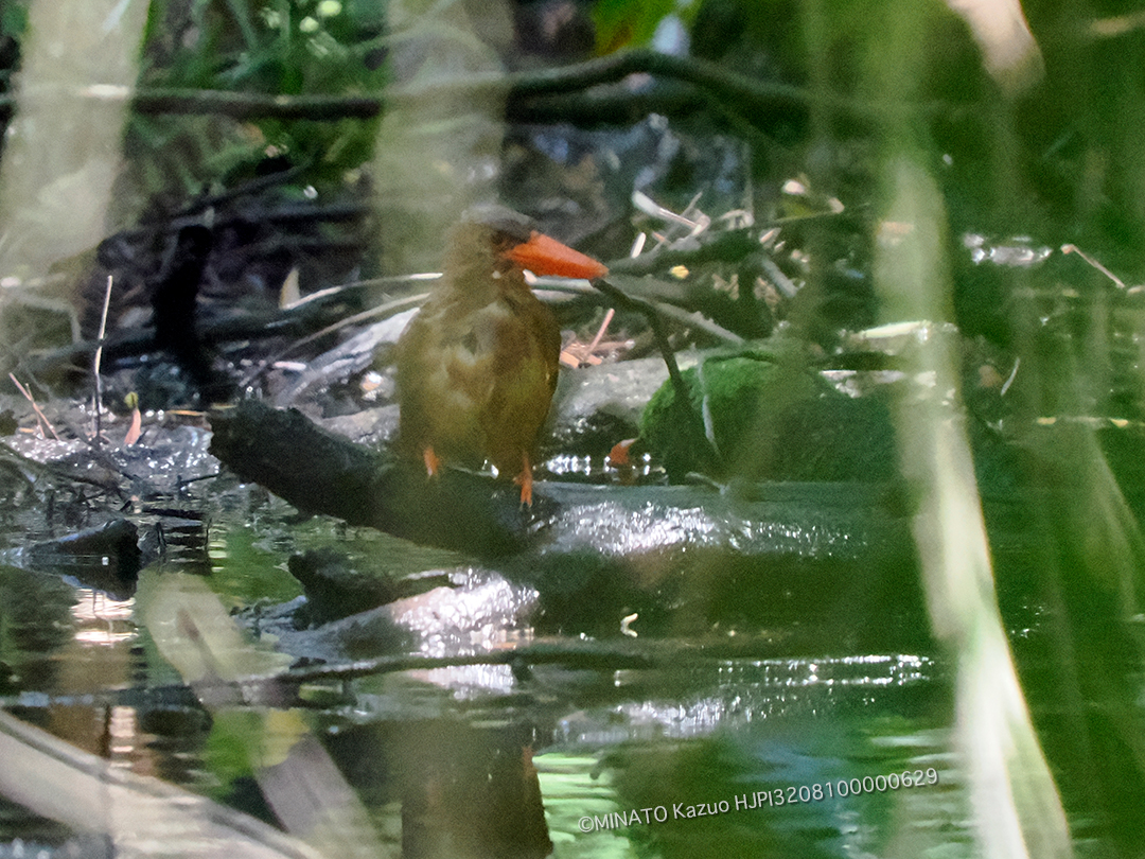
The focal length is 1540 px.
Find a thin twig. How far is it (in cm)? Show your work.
Pixel: (99, 360)
Edge pixels: (97, 444), (108, 275)
Size in pixels = sqrt((108 - 97)^2 + (444 - 275)^2) = 169 px
True size ≈ 11.3 cm
Distance = focal length * true size / size in pixels = 1540 * 11.3 / 169 = 103.0 cm
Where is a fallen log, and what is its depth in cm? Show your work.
Pixel: (612, 538)
Edge pixels: (211, 452), (915, 589)
Size in pixels = sqrt((915 - 211)^2 + (589 - 452)^2) = 717 px
True size ≈ 46.8 cm
Distance = focal length * true size / size in pixels = 1540 * 46.8 / 717 = 100.5 cm
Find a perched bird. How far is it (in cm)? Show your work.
Pixel: (486, 348)
Edge pixels: (458, 462), (515, 213)
Size in pixels = sqrt((515 - 458)^2 + (462 - 213)^2) = 255 px
True size ≈ 17.3 cm
Distance = focal length * true size / size in pixels = 1540 * 17.3 / 255 = 104.5 cm
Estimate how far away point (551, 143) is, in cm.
106.3
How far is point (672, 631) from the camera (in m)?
0.97
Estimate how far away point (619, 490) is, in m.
1.02
